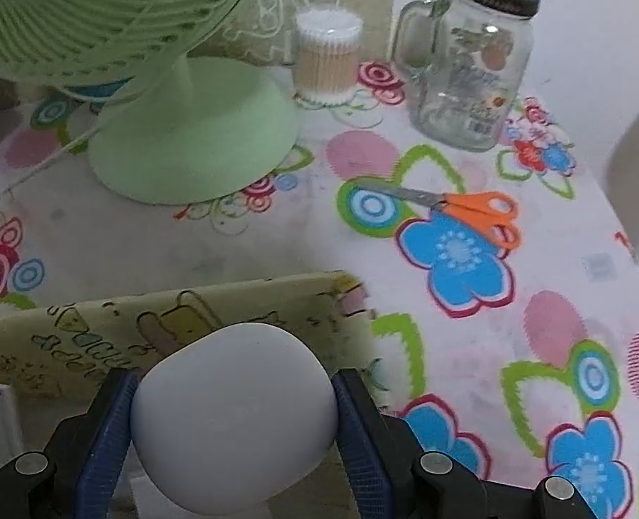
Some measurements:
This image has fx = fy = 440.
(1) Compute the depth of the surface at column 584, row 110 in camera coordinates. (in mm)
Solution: Roughly 516 mm
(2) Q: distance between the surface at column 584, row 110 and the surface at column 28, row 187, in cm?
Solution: Roughly 67.8 cm
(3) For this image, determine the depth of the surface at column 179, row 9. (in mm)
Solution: Roughly 158 mm
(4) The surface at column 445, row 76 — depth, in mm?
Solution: Roughly 297 mm
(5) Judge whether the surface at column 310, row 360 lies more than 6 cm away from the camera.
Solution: Yes
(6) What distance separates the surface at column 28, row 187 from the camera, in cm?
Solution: Roughly 29.6 cm
